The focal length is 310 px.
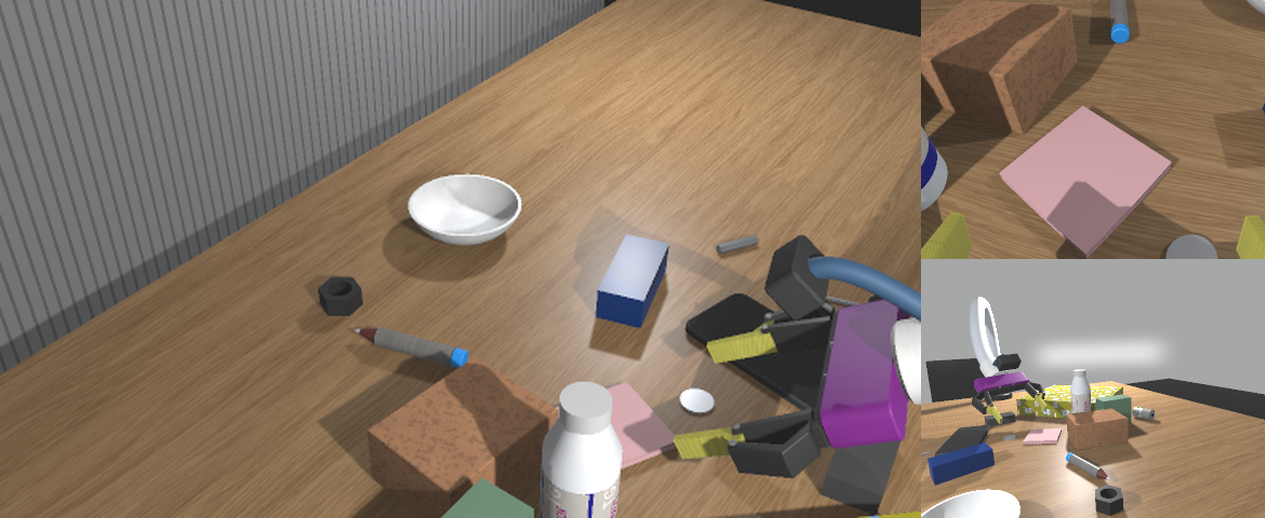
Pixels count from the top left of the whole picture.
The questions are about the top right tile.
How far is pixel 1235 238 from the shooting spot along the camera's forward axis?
138mm

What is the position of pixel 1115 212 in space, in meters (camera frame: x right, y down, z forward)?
(0.011, 0.040, 0.148)

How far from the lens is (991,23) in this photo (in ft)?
0.65

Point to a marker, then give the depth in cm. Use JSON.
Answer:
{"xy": [1119, 18], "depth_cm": 25.3}

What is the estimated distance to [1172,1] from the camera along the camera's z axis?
0.30 meters

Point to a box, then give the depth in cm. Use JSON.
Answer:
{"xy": [993, 60], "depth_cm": 16.8}

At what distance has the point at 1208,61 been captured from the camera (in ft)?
0.76

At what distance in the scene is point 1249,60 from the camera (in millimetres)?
230

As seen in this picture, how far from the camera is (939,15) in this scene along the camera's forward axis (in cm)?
33.0

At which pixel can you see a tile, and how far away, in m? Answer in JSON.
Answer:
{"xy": [1085, 178], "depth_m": 0.162}

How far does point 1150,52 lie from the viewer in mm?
242

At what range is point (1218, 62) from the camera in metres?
0.23
